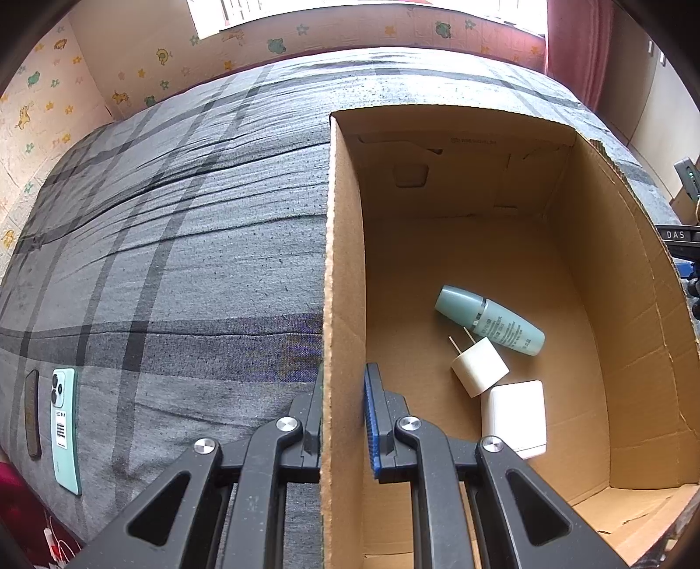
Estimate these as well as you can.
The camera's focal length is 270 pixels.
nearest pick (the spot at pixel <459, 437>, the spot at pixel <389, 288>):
the spot at pixel <459, 437>
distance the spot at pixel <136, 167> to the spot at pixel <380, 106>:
549 mm
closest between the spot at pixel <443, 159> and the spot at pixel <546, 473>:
the spot at pixel <546, 473>
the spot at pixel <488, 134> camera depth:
158 mm
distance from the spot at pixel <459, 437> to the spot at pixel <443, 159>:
208 mm
